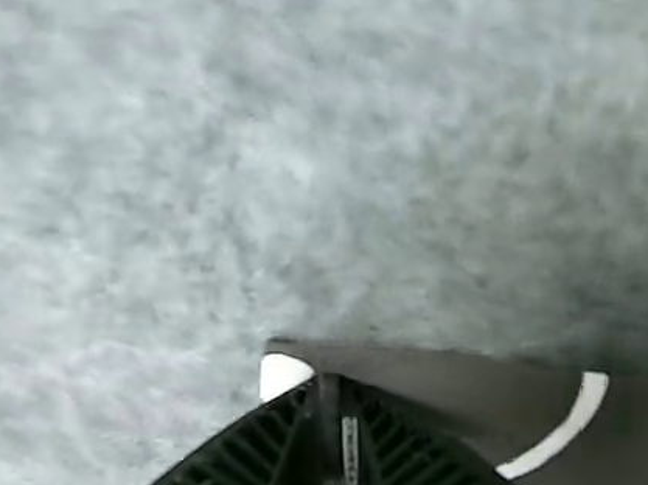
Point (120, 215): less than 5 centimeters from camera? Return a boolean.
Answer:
false
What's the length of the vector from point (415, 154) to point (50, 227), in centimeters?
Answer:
The distance is about 5.6 centimeters.
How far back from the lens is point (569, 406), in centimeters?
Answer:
Looks like 11.5 centimeters.
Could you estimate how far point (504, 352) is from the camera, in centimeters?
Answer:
Point (504, 352) sits about 11.5 centimeters away.
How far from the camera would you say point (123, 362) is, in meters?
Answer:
Looks like 0.118 meters.
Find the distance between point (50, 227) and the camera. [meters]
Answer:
About 0.110 meters.
